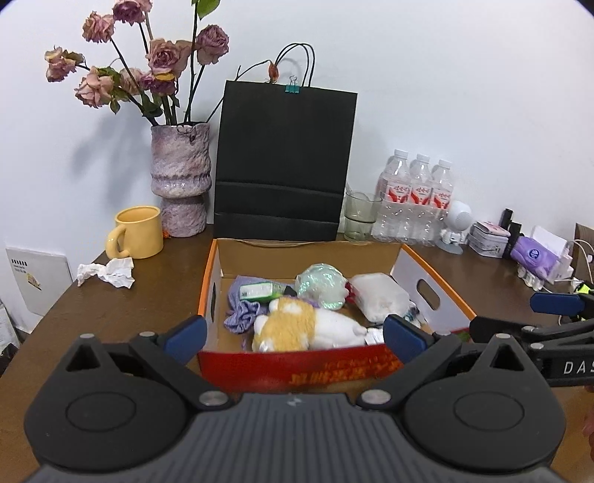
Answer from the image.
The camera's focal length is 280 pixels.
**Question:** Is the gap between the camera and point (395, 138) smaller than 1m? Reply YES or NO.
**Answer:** YES.

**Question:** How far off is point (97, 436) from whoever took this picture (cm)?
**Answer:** About 3.6cm.

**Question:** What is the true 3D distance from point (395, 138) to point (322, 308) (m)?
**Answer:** About 0.482m.

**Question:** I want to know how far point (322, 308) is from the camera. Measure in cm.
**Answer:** About 32.6cm.

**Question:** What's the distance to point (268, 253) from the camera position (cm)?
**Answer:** About 44.2cm.

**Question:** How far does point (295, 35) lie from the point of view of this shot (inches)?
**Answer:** About 19.0in.

